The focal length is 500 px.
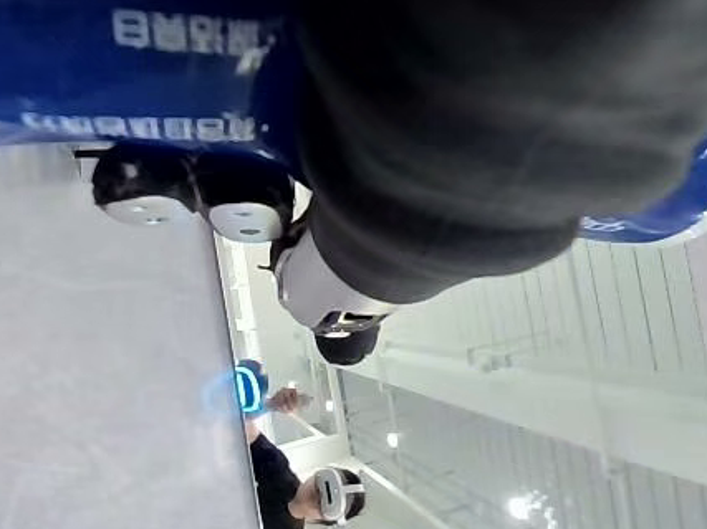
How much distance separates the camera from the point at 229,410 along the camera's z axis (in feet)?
1.37

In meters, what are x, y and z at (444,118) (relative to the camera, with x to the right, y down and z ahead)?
(0.012, -0.018, 0.064)

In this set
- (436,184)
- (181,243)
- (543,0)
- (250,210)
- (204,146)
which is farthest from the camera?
(181,243)

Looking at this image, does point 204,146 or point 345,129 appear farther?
point 204,146

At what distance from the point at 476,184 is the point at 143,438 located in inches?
15.47

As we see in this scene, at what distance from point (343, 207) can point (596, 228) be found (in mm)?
82

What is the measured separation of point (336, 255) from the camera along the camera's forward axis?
0.346 feet

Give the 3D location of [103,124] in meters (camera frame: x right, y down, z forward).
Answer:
(-0.052, -0.029, 0.103)

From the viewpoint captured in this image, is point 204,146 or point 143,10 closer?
point 143,10

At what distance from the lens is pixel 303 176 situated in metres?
0.11

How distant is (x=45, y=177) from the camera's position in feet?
1.21

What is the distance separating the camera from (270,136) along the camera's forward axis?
4.02 inches

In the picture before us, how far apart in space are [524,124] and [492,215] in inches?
0.68

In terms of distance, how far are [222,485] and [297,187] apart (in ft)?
1.16

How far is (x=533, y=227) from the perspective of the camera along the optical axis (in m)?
0.08

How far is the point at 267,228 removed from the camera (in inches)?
5.65

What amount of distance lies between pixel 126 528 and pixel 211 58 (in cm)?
40.4

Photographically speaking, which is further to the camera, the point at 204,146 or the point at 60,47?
the point at 204,146

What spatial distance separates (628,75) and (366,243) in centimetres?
5.2

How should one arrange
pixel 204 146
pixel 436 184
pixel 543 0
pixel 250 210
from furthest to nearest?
pixel 250 210 > pixel 204 146 > pixel 436 184 > pixel 543 0

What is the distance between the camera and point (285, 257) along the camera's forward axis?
18.0 cm

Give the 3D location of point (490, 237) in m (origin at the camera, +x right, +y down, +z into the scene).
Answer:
(0.022, -0.004, 0.080)

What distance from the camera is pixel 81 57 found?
59mm
